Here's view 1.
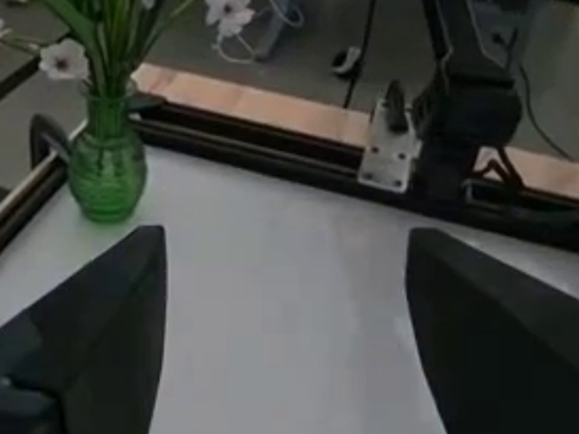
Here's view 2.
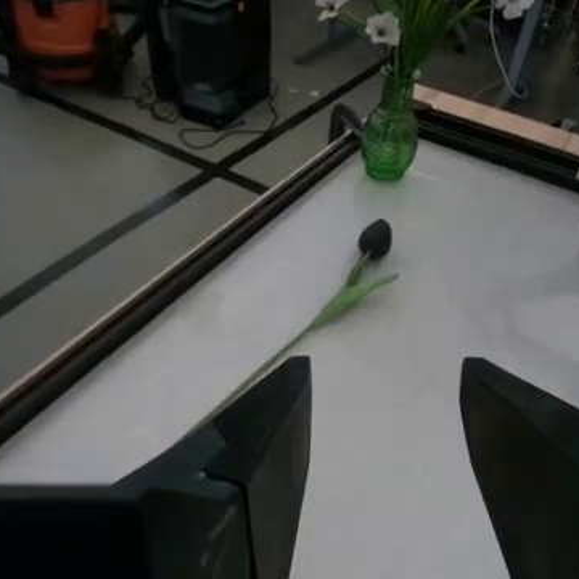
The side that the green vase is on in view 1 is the left.
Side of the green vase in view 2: right.
